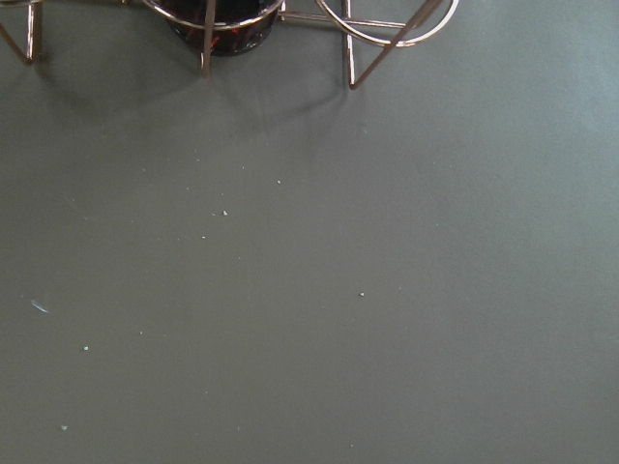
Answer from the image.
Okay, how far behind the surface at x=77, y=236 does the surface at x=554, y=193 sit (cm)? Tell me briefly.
The gap is 8.0 cm.

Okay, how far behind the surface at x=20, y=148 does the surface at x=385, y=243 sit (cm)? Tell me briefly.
The gap is 4.8 cm.

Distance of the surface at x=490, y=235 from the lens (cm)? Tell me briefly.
That's 30.1 cm.

